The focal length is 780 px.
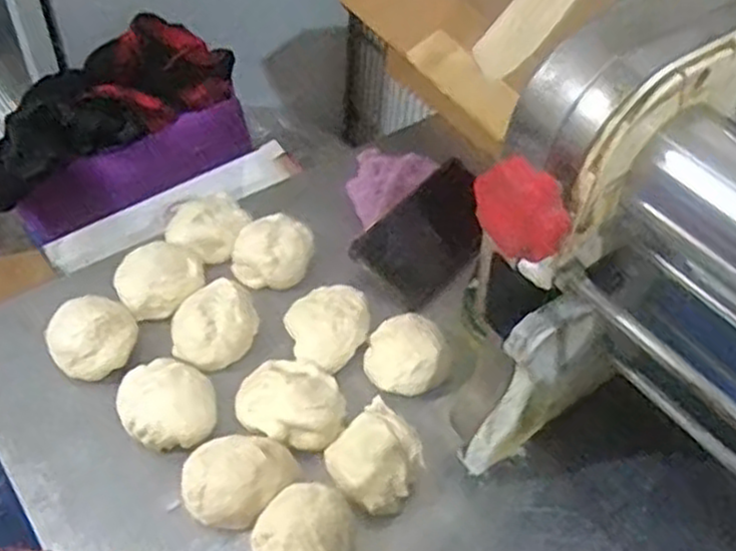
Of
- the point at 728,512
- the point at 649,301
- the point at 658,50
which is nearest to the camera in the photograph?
the point at 658,50

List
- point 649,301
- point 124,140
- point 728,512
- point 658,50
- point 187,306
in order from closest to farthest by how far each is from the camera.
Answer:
point 658,50
point 649,301
point 728,512
point 187,306
point 124,140

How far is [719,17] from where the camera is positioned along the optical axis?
34.7cm

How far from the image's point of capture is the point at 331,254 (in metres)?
0.745

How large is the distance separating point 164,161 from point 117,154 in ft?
0.205

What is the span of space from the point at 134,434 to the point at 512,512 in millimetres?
282

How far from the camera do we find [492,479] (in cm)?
58.7

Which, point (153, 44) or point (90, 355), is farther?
point (153, 44)

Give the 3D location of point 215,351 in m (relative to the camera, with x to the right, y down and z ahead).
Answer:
(-0.122, 0.060, 0.621)

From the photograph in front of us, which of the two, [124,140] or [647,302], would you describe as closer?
[647,302]

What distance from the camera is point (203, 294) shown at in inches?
25.24

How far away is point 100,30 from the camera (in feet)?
4.660

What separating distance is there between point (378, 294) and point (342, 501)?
217 millimetres

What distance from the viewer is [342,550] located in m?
0.518

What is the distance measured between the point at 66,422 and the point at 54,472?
4.2 cm

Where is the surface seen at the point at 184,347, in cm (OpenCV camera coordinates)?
(-14.8, 5.8, 62.7)

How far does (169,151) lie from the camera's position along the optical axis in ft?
3.345

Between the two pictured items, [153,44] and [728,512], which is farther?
[153,44]

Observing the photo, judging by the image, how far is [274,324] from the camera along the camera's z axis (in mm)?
645

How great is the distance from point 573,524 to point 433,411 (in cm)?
13.2

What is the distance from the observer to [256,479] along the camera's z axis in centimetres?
53.6

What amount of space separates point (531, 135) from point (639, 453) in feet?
1.141

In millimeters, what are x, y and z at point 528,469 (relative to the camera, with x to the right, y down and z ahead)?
(122, 147, 593)
